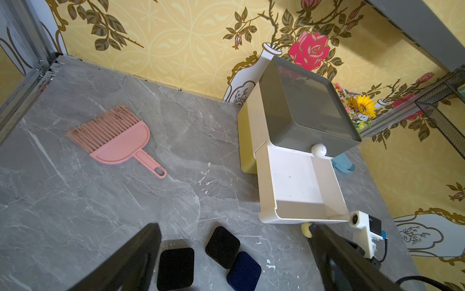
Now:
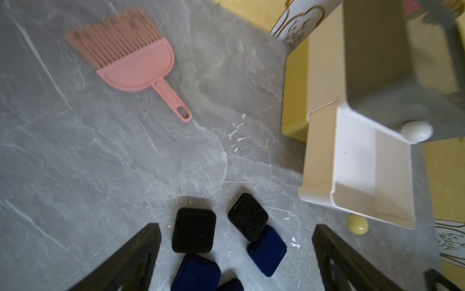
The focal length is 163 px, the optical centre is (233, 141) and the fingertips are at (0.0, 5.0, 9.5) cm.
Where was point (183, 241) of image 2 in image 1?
[166, 279]
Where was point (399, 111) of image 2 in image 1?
[304, 140]
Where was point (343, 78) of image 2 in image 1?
[266, 126]
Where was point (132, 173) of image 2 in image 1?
[119, 229]
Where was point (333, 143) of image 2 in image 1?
[268, 170]
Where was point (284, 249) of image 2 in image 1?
[259, 271]
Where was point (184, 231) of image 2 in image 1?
[166, 270]
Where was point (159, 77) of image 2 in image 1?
[139, 148]
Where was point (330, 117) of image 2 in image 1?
[265, 152]
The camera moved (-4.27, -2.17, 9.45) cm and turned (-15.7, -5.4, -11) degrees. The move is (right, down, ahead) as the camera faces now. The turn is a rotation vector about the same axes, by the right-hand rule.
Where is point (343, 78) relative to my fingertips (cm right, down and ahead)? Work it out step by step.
In image 1: (266, 126)
Lens distortion: small
Corrected for the turn = (266, 126) rotated by (15.7, 5.4, 11) degrees = (292, 87)
Parallax in x = 292 - 343 = -51 px
Pixels from centre = 292 - 233 = 59 px
Depth = (focal length * move right - pixels from centre * move ahead) / parallax = (163 * (-4.27) - 59 * 9.45) / (-51) = (-696.01 - 557.55) / (-51) = -1253.56 / (-51) = 24.6 cm
Right of the camera ≈ 16.6 cm
Down from the camera ≈ -8.9 cm
From the fingertips = (right, down, depth) - fingertips = (16.6, -8.9, 24.6) - (0.0, 5.0, 9.5) = (16.6, -13.9, 15.1) cm
Would the fingertips close on that exact spot? no
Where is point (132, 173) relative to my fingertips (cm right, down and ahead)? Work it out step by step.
In image 1: (119, 229)
Lens distortion: small, but non-square pixels can throw off triangulation
Depth by eye ≈ 23.7 cm
Right of the camera ≈ -14.9 cm
Down from the camera ≈ 4.4 cm
From the fingertips = (right, down, depth) - fingertips = (-14.9, 4.4, 23.7) - (0.0, 5.0, 9.5) = (-14.9, -0.6, 14.2) cm
Would the fingertips close on that exact spot? no
